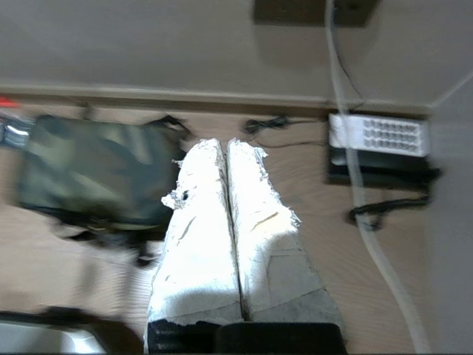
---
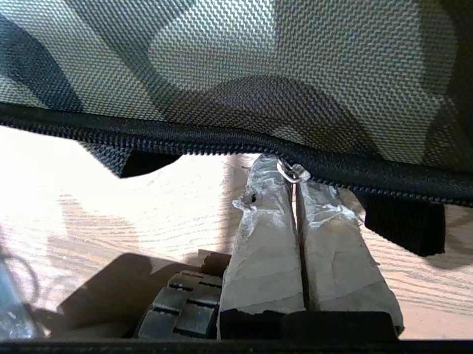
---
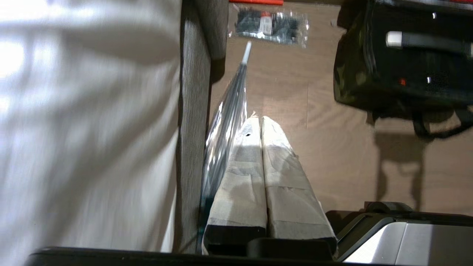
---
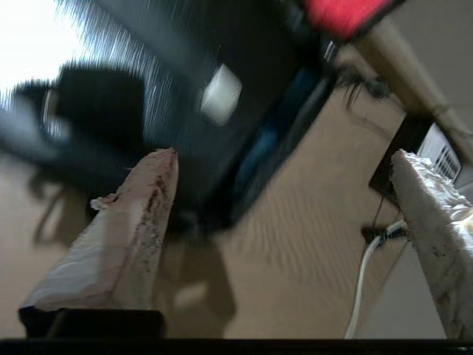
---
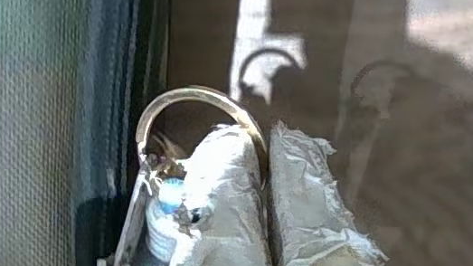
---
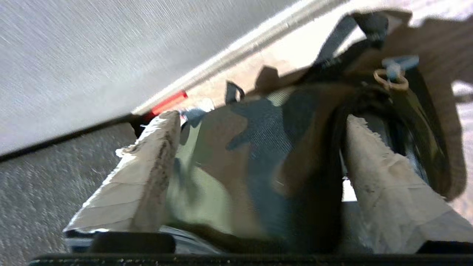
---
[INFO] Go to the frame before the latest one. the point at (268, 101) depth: 31.8 centimeters
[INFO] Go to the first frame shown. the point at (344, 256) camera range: 81.4 centimeters
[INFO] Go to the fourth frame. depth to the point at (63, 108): 22.4 centimeters
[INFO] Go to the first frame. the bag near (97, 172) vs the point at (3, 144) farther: The point at (3, 144)
